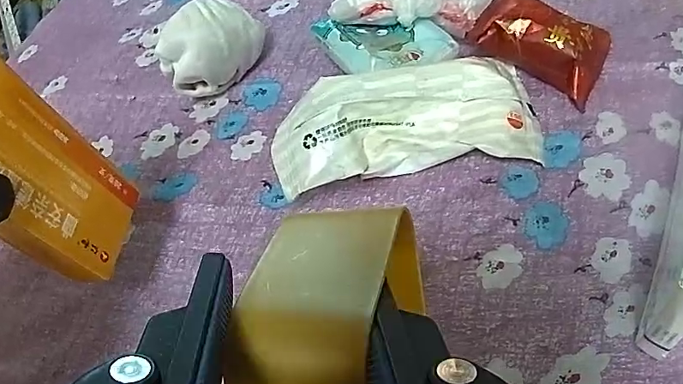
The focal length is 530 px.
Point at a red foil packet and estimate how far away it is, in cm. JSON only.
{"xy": [541, 44], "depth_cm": 23.0}
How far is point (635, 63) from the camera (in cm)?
23.4
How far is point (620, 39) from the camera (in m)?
0.249
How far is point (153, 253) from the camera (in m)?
0.245
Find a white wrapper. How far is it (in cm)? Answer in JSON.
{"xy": [407, 123], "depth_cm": 22.3}
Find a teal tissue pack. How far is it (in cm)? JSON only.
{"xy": [380, 44], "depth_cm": 27.2}
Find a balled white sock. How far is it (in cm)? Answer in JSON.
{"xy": [210, 44], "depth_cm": 28.6}
